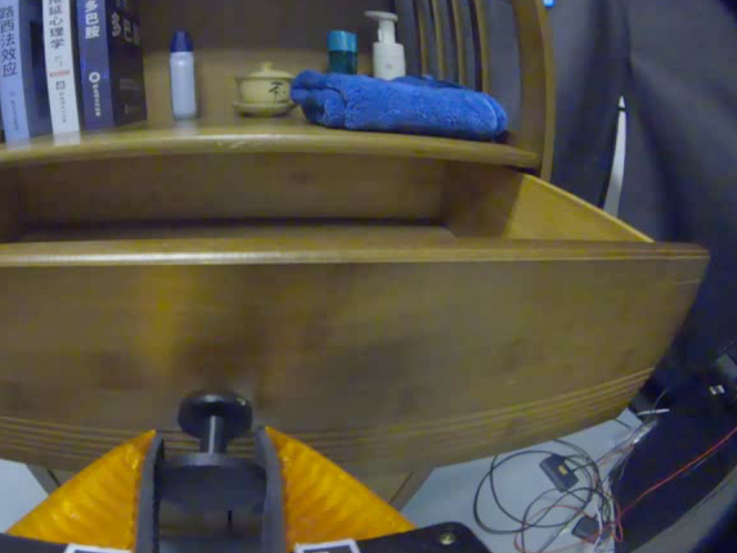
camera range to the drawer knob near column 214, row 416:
13 centimetres
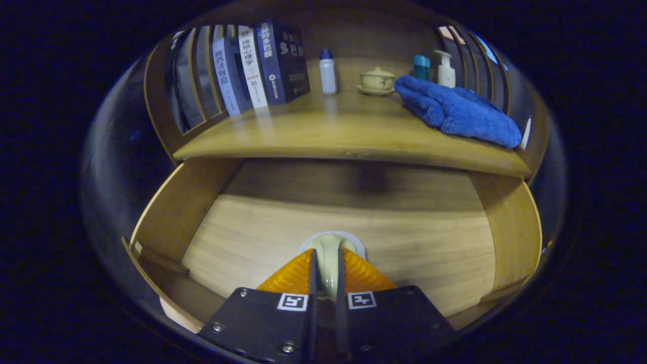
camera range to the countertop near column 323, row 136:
15 centimetres
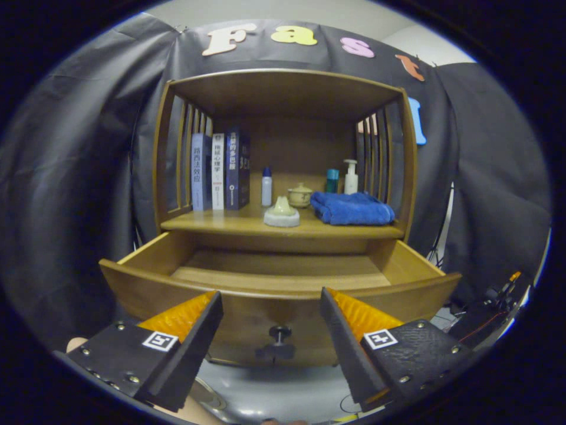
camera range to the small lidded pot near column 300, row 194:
57 centimetres
